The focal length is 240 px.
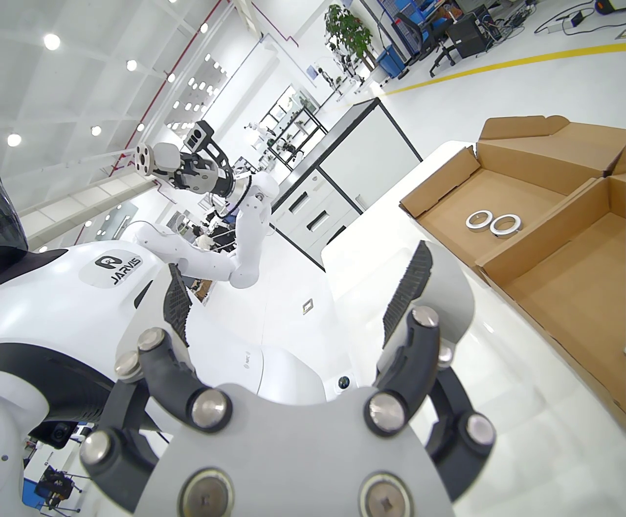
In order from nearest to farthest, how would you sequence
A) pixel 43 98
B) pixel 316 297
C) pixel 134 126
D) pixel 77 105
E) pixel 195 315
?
pixel 195 315, pixel 316 297, pixel 43 98, pixel 77 105, pixel 134 126

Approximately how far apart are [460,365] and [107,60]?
571.5 centimetres

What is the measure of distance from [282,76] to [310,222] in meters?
5.462

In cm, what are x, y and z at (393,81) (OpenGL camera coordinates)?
(186.4, 333.9, -437.1)

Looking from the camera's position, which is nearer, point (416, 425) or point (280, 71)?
point (416, 425)

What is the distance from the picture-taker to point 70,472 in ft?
9.342

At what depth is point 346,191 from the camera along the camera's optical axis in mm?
1088

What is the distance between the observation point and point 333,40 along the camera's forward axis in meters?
4.304

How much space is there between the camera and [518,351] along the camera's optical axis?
0.297 m

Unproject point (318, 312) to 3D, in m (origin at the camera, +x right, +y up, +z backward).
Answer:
(0.152, -0.495, -1.916)

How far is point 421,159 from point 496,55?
2629 mm

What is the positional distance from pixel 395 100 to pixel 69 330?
481.7 cm

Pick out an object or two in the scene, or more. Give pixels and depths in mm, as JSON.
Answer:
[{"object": "black cabinet", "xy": [352, 142], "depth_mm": 1000}]

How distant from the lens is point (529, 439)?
23.6 cm

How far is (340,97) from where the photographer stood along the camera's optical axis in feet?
14.652

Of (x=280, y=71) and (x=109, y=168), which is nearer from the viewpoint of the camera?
(x=280, y=71)

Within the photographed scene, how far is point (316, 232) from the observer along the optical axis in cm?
116.3

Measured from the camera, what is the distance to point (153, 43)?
4.036m
